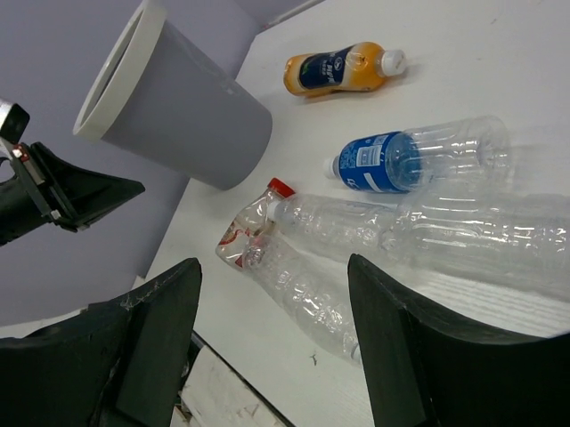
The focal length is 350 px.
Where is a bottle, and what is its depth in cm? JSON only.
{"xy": [361, 67], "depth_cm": 46.2}
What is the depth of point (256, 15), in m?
0.924
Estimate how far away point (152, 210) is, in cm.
86.4
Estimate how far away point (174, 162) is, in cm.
61.7
